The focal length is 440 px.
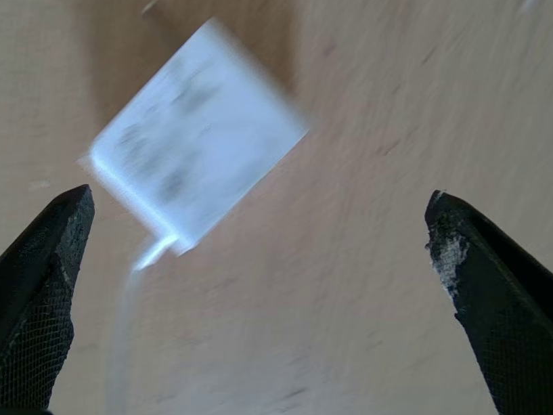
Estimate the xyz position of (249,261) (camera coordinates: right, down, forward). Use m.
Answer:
(-0.012, 0.024, 0.191)

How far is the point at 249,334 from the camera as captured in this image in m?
0.19

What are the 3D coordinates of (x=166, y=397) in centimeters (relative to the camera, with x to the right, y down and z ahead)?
(-5.1, 8.7, 19.4)

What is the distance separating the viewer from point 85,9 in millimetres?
177

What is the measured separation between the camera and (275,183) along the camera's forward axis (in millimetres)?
188

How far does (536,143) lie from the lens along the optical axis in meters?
0.19

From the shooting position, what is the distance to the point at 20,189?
182mm

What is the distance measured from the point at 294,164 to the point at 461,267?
0.325 ft

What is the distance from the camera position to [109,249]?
0.609ft

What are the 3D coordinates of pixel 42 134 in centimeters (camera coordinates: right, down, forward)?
(-10.1, -3.2, 18.0)

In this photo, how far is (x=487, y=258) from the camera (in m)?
0.09

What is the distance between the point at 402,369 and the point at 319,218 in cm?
8.0

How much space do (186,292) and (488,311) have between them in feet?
0.43

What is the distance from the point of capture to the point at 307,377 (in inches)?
7.80

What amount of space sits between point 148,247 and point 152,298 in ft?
0.07

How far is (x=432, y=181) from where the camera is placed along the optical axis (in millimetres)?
193

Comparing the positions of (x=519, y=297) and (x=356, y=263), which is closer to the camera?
(x=519, y=297)

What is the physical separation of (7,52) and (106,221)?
0.08 m

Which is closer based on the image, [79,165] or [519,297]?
[519,297]

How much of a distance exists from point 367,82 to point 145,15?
96 millimetres
